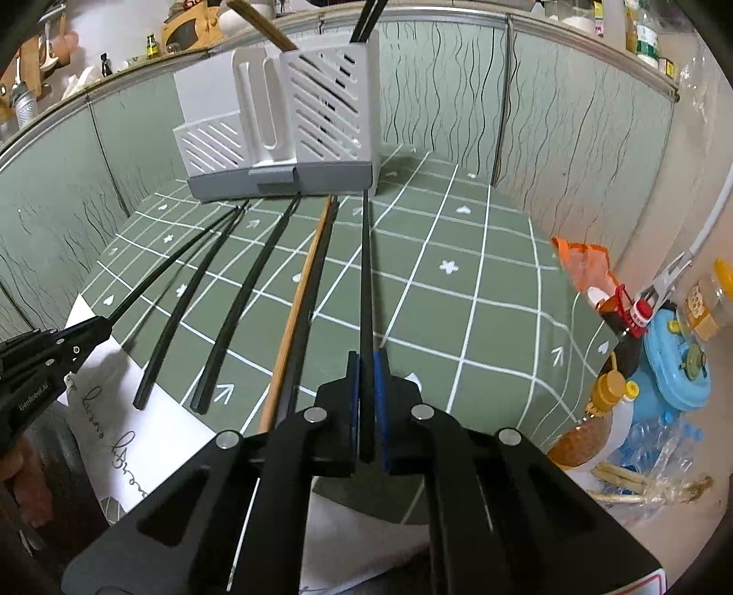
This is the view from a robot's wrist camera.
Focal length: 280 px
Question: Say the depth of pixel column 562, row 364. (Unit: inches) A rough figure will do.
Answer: Around 6 inches.

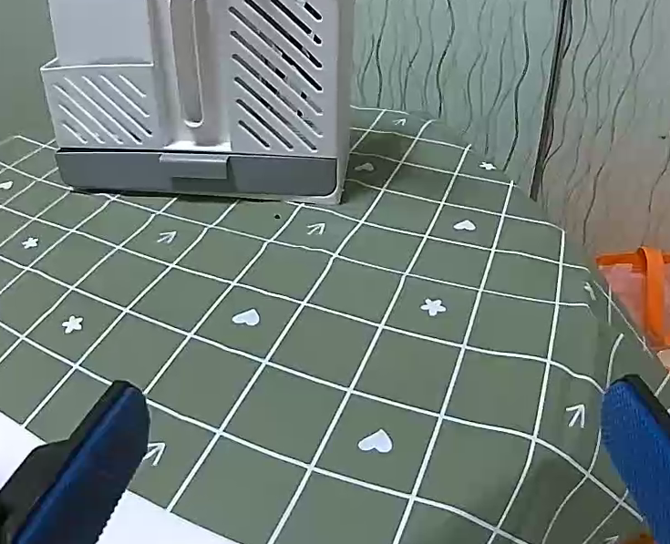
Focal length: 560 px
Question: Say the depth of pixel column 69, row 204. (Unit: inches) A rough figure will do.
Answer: Around 17 inches.

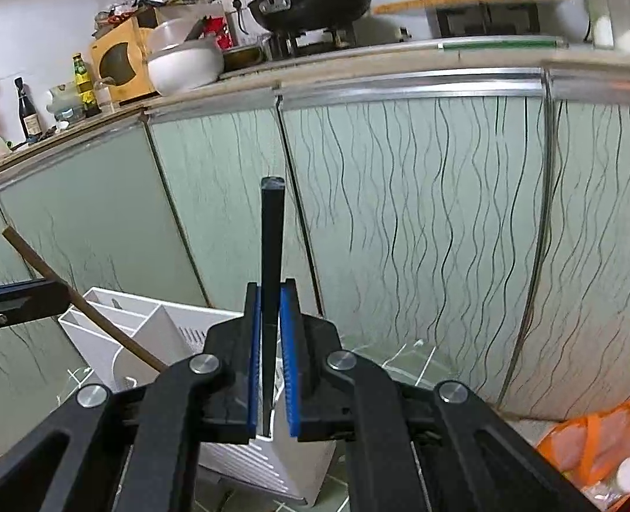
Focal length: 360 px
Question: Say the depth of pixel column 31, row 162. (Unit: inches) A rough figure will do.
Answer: Around 24 inches.

